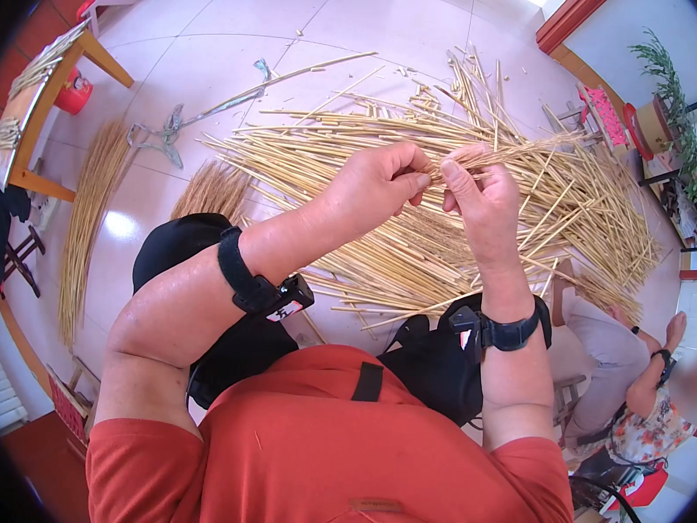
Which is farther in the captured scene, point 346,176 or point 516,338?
point 516,338

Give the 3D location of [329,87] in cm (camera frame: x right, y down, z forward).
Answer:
(-6.3, -51.6, 67.7)

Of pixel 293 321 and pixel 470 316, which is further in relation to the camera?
pixel 293 321

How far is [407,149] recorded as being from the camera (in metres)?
0.21

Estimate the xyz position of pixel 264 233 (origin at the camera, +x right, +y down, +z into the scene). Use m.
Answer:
(-0.067, -0.022, 0.207)

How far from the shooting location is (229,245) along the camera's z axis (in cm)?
20.6

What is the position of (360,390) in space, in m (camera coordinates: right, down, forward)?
(0.013, 0.157, 0.300)

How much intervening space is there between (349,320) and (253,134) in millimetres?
565

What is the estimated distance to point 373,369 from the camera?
35.5cm

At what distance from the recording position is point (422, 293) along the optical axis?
671mm

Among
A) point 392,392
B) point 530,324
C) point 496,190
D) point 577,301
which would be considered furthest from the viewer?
point 577,301

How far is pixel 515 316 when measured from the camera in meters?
0.23

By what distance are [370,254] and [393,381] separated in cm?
36.0

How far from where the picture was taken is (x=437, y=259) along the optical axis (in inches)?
26.15

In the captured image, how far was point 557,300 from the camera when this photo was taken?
684 millimetres

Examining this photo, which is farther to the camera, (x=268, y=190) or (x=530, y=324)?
(x=268, y=190)

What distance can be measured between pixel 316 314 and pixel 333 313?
0.04 metres

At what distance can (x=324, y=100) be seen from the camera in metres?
0.67

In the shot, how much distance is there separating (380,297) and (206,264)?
1.657ft

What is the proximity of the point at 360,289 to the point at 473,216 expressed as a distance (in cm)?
47.2

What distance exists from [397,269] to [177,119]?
81.1 centimetres

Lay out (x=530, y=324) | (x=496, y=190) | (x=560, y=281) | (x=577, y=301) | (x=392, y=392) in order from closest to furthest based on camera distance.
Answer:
(x=496, y=190), (x=530, y=324), (x=392, y=392), (x=577, y=301), (x=560, y=281)

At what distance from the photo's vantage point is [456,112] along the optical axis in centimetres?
69.8
